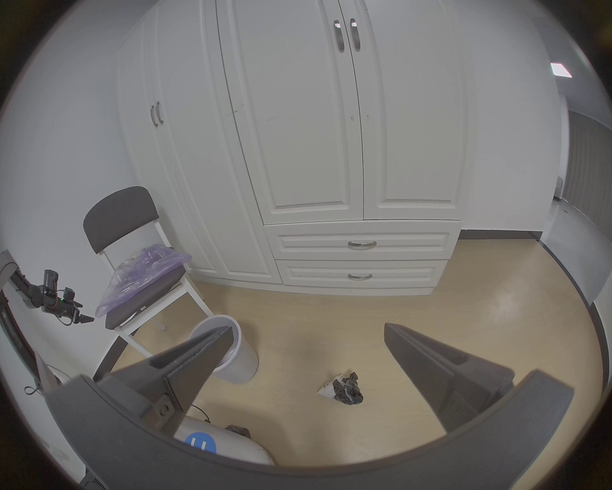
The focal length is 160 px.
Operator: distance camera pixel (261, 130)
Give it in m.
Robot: 0.46 m
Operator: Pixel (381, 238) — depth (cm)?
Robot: 60 cm
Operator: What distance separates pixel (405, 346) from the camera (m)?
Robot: 0.07 m
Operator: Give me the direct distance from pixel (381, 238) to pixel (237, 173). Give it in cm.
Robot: 60 cm
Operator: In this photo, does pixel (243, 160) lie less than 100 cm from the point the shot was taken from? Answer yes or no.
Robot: yes
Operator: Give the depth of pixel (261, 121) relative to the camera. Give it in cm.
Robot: 44 cm
